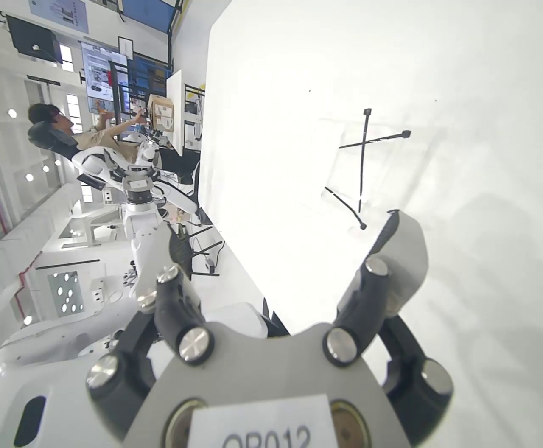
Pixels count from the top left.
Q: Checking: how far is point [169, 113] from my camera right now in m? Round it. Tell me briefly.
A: From the lens, point [169, 113] is about 1.6 meters away.
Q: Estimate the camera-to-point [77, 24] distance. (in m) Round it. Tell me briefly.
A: In camera coordinates, point [77, 24] has a depth of 3.1 meters.
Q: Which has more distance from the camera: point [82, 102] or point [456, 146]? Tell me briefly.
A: Checking point [456, 146] against point [82, 102], the farther from the camera turns out to be point [82, 102].
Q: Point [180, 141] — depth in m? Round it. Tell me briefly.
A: The range from the camera to point [180, 141] is 1.5 meters.
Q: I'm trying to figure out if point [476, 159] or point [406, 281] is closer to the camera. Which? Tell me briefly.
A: Measured from the camera, the closer of point [476, 159] and point [406, 281] is point [406, 281].
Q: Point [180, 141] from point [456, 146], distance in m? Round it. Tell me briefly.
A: distance from point [180, 141] to point [456, 146] is roughly 1.7 meters
